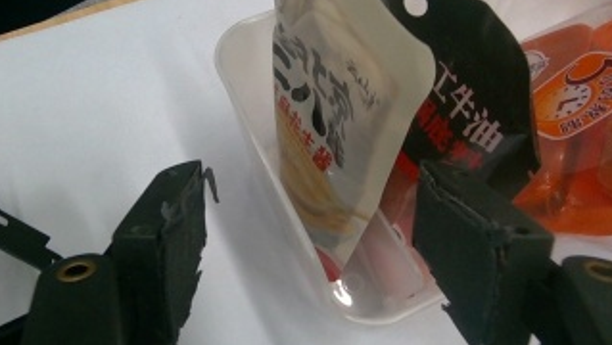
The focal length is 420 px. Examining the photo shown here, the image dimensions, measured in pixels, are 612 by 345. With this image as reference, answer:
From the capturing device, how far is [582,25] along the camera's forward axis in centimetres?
23.9

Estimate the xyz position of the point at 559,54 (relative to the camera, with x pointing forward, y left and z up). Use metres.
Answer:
(0.238, -0.138, 0.065)

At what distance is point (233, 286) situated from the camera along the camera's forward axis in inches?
8.84

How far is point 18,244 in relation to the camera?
166 mm

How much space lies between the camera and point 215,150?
0.267 metres

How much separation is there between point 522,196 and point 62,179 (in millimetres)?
259

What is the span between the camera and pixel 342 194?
155mm

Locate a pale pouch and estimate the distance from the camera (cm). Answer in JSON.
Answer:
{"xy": [344, 102], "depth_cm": 12.6}

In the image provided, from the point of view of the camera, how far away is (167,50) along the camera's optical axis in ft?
1.014

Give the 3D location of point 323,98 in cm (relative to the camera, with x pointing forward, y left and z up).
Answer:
(14.3, -0.6, 2.5)

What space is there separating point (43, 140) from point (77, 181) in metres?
0.044

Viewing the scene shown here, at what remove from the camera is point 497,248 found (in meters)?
0.072

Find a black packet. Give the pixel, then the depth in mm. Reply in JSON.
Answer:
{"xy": [469, 91], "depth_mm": 126}

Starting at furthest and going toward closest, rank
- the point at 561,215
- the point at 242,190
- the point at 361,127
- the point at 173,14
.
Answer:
1. the point at 173,14
2. the point at 242,190
3. the point at 561,215
4. the point at 361,127

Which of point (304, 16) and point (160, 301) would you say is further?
point (304, 16)

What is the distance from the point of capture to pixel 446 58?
0.132 metres

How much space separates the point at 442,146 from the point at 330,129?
3.7cm

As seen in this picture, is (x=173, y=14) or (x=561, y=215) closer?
(x=561, y=215)

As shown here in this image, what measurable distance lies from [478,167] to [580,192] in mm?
82
